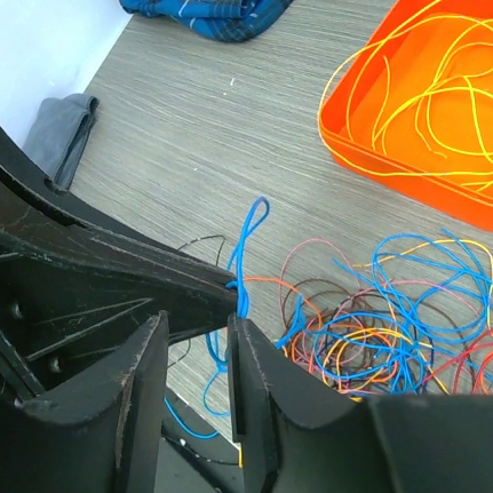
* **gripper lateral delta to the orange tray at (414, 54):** 20.6cm to the right
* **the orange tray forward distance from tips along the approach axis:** 36.5cm
